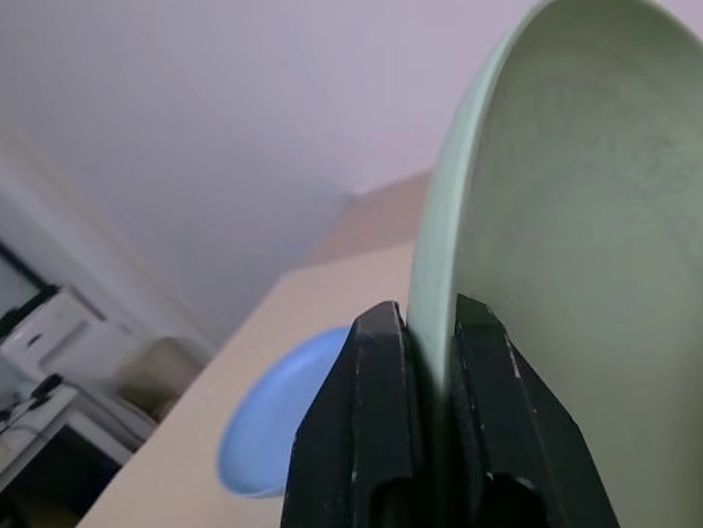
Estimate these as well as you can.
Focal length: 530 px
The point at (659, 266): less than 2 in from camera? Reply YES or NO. NO
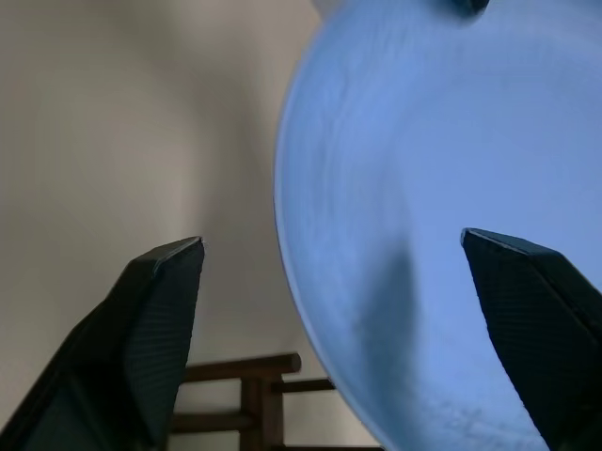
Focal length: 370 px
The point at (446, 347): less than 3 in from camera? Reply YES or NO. NO
